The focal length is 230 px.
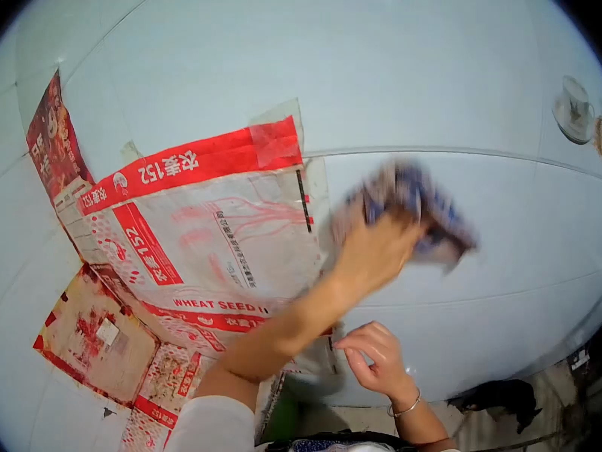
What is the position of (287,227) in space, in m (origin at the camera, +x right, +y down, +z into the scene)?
(-0.019, 0.002, 0.328)

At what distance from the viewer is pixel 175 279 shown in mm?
470

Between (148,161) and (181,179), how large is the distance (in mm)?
73

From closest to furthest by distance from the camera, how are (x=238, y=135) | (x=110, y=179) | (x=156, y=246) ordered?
(x=238, y=135) → (x=110, y=179) → (x=156, y=246)

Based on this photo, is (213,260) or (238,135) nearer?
(238,135)

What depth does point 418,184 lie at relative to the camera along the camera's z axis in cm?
23.0

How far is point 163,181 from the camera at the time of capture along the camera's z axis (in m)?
0.309

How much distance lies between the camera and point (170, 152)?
284 mm

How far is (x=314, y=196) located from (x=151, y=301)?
577mm

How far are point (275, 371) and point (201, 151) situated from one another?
0.313m

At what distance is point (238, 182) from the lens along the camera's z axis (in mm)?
293

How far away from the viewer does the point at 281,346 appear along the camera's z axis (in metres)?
0.266

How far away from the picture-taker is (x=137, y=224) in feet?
1.250

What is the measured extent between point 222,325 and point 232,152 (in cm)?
47.1

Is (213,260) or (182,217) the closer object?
(182,217)

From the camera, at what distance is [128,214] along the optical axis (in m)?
0.368

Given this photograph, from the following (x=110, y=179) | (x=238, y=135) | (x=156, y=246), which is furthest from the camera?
(x=156, y=246)

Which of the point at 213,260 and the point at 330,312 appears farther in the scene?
the point at 213,260

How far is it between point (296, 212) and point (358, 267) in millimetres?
107

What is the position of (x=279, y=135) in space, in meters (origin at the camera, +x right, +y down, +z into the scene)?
(-0.024, -0.104, 0.254)

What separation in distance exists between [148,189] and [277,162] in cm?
23.2

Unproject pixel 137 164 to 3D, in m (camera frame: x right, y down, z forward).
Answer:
(-0.264, -0.104, 0.301)

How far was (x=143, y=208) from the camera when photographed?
1.155 ft
